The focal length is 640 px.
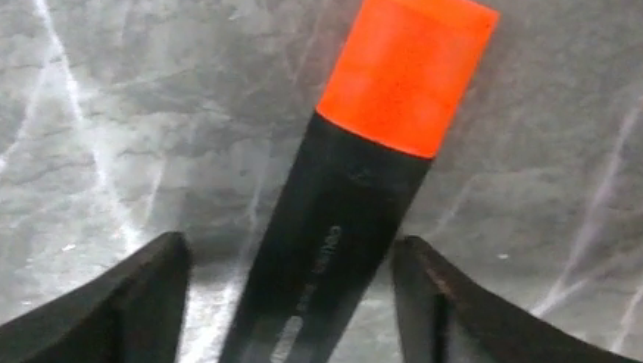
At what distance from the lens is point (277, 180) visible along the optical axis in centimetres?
14.8

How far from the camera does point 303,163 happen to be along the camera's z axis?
0.444 ft

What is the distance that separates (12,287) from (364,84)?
0.328ft

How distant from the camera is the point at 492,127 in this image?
14.5 cm

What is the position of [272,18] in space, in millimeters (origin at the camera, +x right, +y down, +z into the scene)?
(-10, -35, 137)

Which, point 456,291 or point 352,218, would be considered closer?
point 456,291

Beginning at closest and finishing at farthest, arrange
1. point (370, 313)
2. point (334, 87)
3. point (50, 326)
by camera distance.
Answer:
point (50, 326) < point (334, 87) < point (370, 313)

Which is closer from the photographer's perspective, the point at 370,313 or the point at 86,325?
the point at 86,325

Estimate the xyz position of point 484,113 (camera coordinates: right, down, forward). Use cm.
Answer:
(3.7, -1.5, 14.4)

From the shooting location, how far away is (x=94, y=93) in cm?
14.1

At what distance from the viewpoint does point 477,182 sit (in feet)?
0.489

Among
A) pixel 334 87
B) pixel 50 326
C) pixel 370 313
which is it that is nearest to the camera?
pixel 50 326

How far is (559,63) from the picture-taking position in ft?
0.462

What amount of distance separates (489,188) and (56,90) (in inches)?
3.98

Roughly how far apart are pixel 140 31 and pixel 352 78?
48 mm

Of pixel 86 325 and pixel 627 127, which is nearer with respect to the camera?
pixel 86 325

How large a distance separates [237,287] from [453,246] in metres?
0.053

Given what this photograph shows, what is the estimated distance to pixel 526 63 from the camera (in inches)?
5.53

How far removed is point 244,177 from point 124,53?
0.125ft

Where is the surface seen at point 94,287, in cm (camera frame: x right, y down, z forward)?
(-3.9, 1.8, 10.9)

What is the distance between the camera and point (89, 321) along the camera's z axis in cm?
9.3

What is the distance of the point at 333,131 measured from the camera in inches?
5.15
